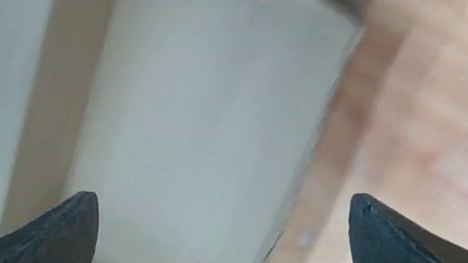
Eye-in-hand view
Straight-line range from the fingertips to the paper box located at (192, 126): 23.2 cm.
